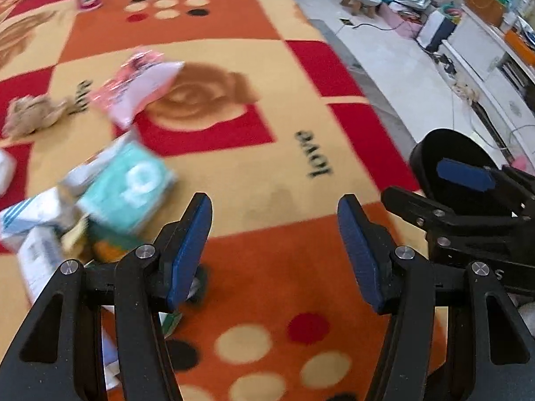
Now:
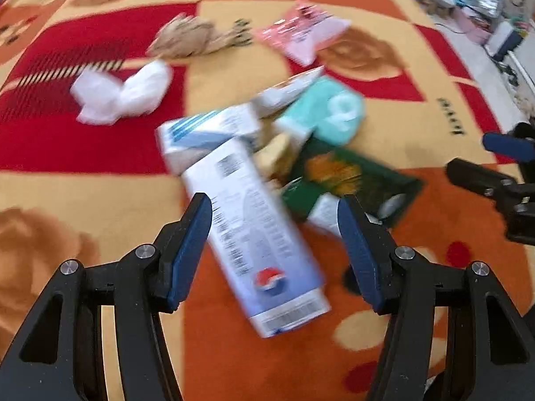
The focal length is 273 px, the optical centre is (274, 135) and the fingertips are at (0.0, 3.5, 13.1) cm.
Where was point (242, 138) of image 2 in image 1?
[45, 225]
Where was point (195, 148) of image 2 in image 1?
[17, 235]
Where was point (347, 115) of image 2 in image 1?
[144, 188]
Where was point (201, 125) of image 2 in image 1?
[21, 213]
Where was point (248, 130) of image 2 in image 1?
[50, 217]
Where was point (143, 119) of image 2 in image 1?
out of view
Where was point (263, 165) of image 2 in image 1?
[66, 249]
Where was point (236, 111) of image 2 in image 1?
[44, 197]
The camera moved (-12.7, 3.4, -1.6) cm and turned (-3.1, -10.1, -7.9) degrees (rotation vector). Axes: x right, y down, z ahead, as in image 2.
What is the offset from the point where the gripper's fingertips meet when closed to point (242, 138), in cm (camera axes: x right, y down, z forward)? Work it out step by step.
Same point in image 1: (45, 225)
Lens distortion: too large to triangulate
Depth by eye ≈ 19.1 cm
Right of the camera = (x - centre x) * depth / focal length = (242 - 274) * 19.1 / 273 = -2.2 cm
Down from the camera = (y - centre y) * depth / focal length = (138 - 135) * 19.1 / 273 = 0.2 cm
Offset = (right, down, depth) - fingertips = (-2.2, 0.2, 19.1) - (0.0, 3.5, 13.1) = (-2.2, -3.3, 6.0) cm
Between the fingers? no
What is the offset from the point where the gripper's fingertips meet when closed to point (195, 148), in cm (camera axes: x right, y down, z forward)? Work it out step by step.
Same point in image 1: (17, 235)
Lens distortion: too large to triangulate
Depth by eye ≈ 17.9 cm
Right of the camera ≈ -5.4 cm
Down from the camera ≈ 0.9 cm
Offset = (right, down, depth) - fingertips = (-5.4, 0.9, 17.9) - (0.0, 3.5, 13.1) = (-5.4, -2.6, 4.8) cm
Between the fingers? no
